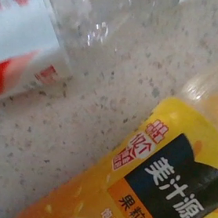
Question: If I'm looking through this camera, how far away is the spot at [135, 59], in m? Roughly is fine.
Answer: 0.17

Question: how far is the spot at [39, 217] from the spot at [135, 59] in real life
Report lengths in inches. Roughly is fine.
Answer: 4

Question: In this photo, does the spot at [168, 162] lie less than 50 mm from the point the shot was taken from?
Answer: Nope.

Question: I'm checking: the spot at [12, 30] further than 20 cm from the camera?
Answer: Nope.

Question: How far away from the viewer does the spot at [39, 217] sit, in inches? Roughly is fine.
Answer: 5

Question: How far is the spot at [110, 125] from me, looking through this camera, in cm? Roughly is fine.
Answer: 17

